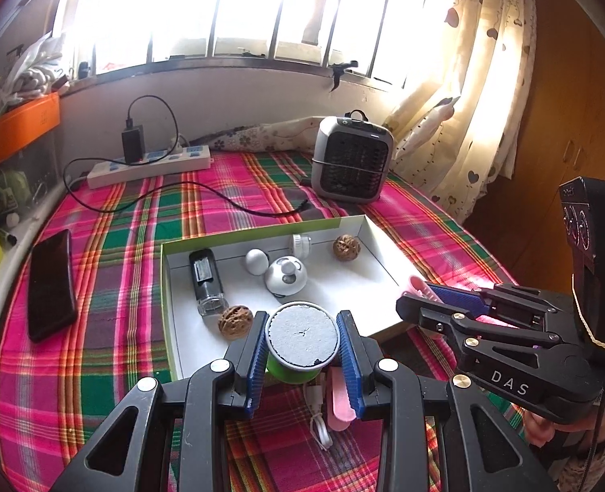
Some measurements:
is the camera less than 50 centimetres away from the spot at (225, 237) Yes.
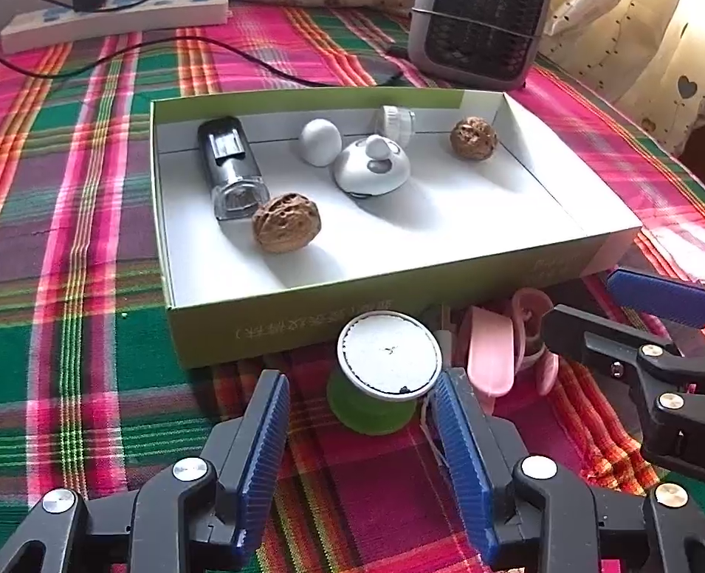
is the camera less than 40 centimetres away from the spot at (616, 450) Yes.
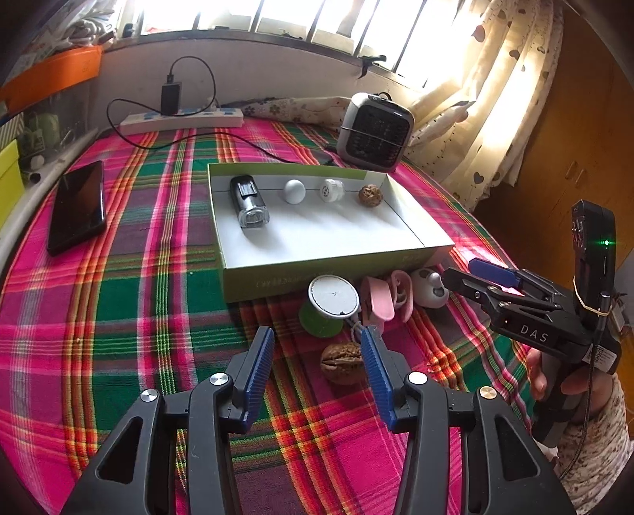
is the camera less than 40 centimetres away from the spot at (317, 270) Yes.
